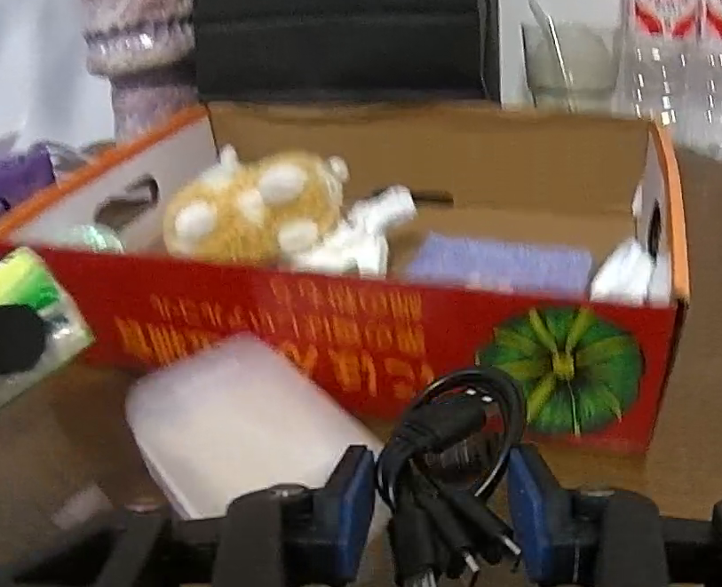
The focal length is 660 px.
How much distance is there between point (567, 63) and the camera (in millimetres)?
524

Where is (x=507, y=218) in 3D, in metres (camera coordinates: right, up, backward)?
(0.095, 0.050, -0.423)

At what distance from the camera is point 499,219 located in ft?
1.38

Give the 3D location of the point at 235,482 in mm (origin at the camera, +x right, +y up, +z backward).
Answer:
(-39, -58, -196)

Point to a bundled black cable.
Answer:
(448, 465)

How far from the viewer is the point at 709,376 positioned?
0.863 ft

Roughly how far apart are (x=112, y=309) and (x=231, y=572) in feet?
0.78

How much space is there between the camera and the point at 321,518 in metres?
0.10

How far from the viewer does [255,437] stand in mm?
210

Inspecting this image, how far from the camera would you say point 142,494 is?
242 millimetres

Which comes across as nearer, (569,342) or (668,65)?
(569,342)

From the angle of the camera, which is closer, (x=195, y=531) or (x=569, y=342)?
(x=195, y=531)

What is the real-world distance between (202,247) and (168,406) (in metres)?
0.14

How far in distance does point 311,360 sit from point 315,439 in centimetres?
5.8

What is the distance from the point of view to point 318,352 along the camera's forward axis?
25.6cm

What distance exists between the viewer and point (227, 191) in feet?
1.15

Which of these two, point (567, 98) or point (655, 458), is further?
point (567, 98)

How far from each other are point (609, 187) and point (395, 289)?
0.784 ft

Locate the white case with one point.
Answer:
(244,430)
